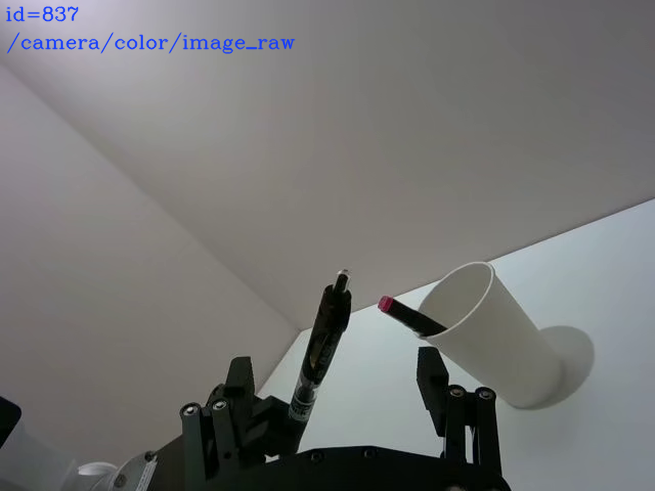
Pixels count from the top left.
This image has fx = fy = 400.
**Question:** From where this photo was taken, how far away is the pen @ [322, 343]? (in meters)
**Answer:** around 0.171 metres

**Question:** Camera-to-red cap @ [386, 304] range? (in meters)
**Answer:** around 0.329 metres

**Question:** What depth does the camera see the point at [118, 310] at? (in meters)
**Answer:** around 0.862 metres

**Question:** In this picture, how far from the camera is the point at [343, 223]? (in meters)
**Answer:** around 0.704 metres

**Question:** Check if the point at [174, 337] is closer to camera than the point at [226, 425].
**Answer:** no

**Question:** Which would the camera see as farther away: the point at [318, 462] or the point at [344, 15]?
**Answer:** the point at [344, 15]

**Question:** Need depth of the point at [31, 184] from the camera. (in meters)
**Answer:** around 0.847 metres

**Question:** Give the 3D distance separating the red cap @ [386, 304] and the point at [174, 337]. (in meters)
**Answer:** around 0.714 metres

